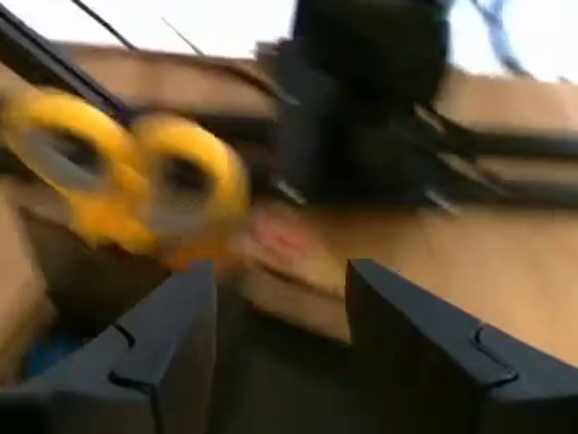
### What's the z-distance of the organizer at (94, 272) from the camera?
The z-distance from the camera to the organizer at (94, 272) is 9.8 in.

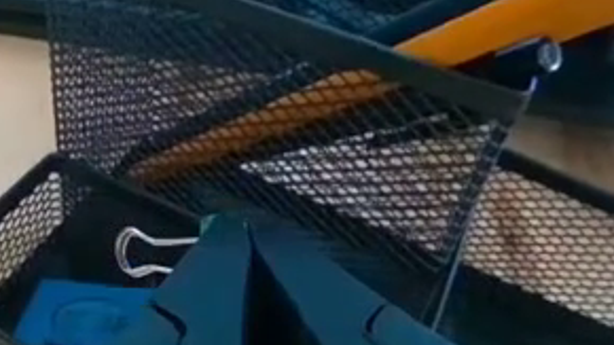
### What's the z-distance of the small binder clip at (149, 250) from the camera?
The z-distance from the camera to the small binder clip at (149, 250) is 6.9 in.

